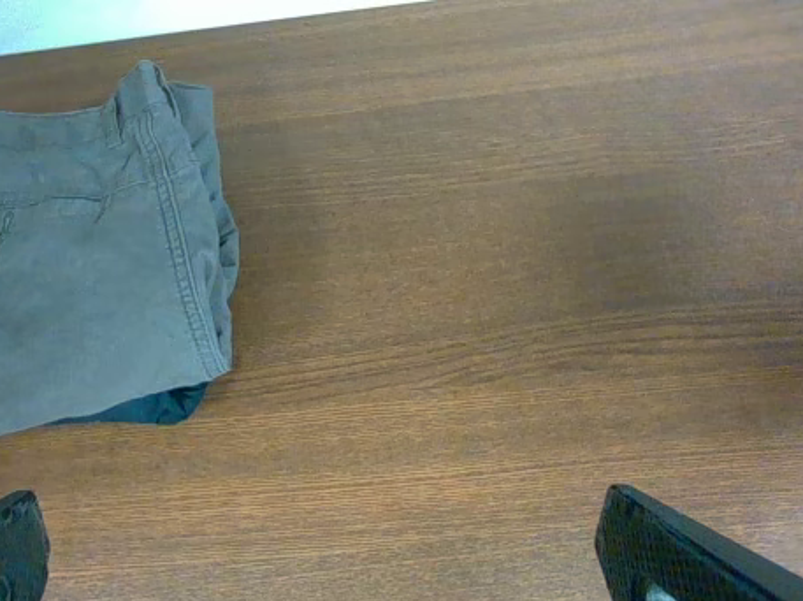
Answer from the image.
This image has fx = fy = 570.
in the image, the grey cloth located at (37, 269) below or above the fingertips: Above.
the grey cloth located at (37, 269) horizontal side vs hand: Left.
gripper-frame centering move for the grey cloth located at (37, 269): Left: 0.181 m / down: 0.057 m.
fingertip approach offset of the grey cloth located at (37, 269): 0.261 m.
